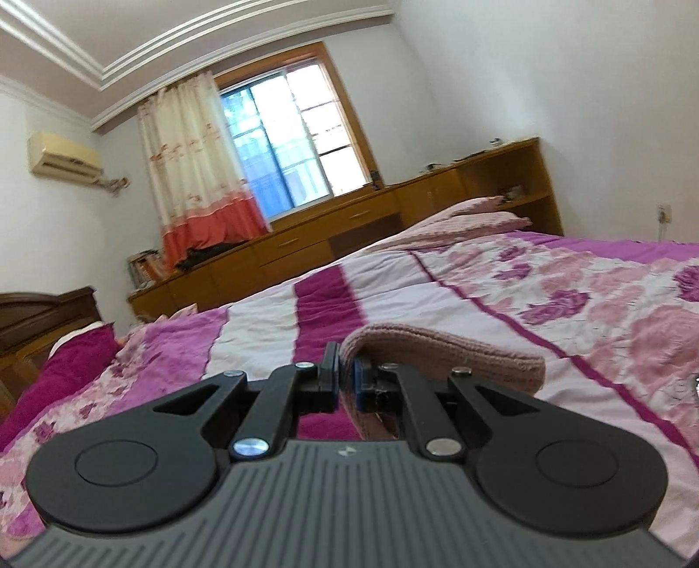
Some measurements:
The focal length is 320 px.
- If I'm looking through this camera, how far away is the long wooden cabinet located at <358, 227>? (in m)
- 2.47 metres
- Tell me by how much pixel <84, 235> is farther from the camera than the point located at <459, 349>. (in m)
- 1.79 metres
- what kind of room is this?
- a bedroom
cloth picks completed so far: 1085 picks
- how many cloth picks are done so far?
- 1085 picks are done so far.
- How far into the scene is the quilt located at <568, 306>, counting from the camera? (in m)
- 0.42 metres
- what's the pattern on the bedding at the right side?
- pink and purple flowers
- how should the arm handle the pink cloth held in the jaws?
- Keep a gentle, steady grip and lift it slowly so the fabric doesn't snag or slip out.
